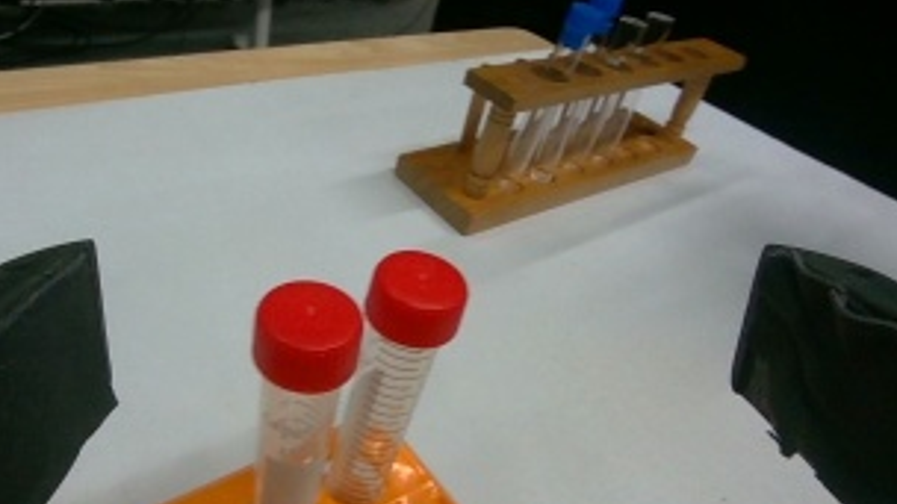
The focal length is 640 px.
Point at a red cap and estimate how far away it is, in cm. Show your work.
Position in the image: (311, 322)
Opposite edges: (308, 281), (308, 390)
Apparent size = 390 - 281 = 109 px
Real size ≈ 2.1 cm
Depth = focal length · real size / apparent size = 640 · 2.1 / 109 = 12.3 cm
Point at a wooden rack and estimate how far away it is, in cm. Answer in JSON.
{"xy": [452, 175], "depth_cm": 37.8}
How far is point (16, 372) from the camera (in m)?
0.07
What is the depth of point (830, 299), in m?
0.07
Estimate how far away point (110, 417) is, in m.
0.23
